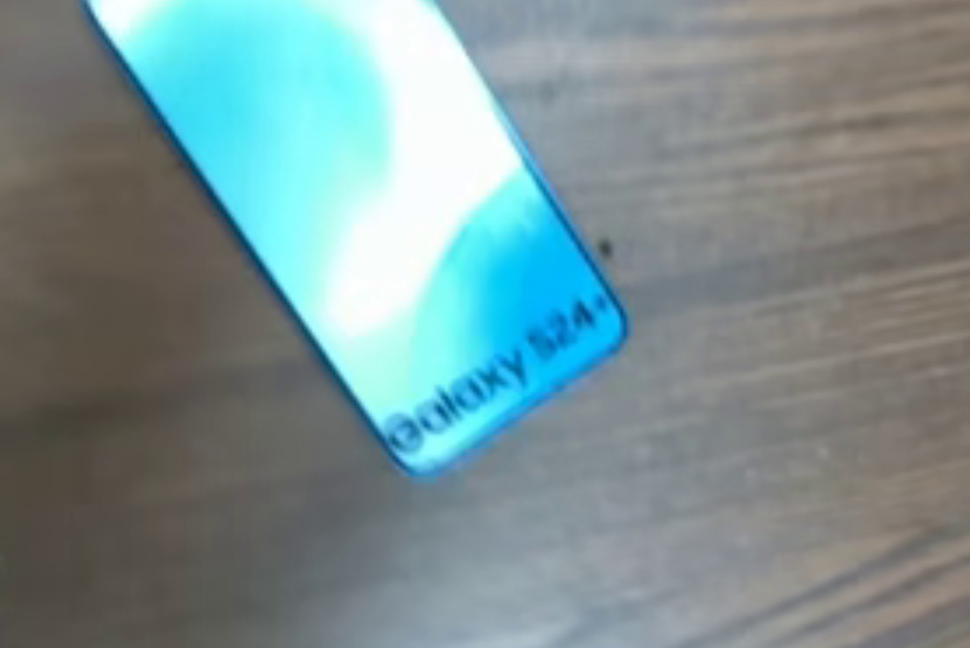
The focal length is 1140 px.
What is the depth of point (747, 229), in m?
0.33
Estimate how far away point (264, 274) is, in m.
0.30
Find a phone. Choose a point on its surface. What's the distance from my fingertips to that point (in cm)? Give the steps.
Where the fingertips would meet: at (513, 586), depth ≈ 9.5 cm
Phone: at (260, 8), depth ≈ 29.2 cm
Ahead = object depth − fingertip depth = 29.2 − 9.5 = 19.7 cm
Right of the fingertips ≈ -6.7 cm
Down from the fingertips ≈ -7.8 cm
Distance = √(ahead² + right² + down²) = √(19.7² + (-6.7)² + (-7.8)²) = 22.2 cm
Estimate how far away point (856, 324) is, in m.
0.33
